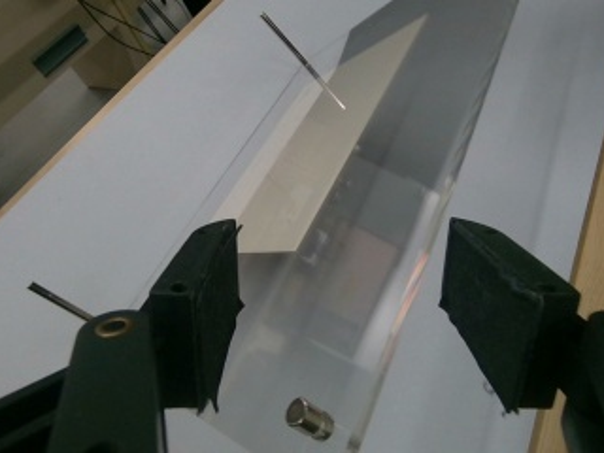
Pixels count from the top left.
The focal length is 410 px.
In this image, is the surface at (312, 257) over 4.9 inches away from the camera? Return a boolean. True
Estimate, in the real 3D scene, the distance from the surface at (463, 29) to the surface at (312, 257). 10.9 inches.
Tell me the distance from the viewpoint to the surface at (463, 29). 15.4 inches.
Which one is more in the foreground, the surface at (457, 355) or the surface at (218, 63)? The surface at (457, 355).
